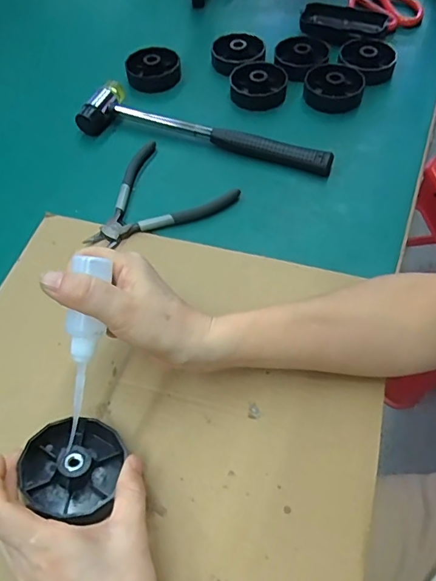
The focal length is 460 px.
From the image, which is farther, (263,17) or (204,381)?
(263,17)

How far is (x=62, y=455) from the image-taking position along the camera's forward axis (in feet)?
1.00

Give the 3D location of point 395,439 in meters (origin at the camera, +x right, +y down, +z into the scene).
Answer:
(0.386, 0.326, 1.006)

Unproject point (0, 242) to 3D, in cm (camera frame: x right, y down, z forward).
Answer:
(-21.2, -4.6, 45.1)

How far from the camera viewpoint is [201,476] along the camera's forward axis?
324 millimetres

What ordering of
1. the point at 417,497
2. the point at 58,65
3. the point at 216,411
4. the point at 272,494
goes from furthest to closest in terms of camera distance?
the point at 58,65
the point at 417,497
the point at 216,411
the point at 272,494

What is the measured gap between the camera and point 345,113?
52.7 cm

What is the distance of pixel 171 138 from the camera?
51.8 cm

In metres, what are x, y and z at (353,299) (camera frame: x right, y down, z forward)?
(0.097, 0.007, 0.332)

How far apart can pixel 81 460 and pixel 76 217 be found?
245mm

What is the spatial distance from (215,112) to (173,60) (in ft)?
0.32

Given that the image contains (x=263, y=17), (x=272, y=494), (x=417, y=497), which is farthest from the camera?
(x=263, y=17)

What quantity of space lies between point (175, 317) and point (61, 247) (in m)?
0.19

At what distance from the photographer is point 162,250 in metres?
0.44

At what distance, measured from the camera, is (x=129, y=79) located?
570 millimetres

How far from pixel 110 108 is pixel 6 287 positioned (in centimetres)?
24.0

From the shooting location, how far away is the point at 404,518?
41.7cm

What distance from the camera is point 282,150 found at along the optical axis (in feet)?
1.59

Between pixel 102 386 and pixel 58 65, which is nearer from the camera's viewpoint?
pixel 102 386

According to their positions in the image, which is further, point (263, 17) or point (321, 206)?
point (263, 17)

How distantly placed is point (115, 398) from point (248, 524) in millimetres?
133

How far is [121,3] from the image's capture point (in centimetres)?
67.7

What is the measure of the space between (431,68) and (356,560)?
0.57m
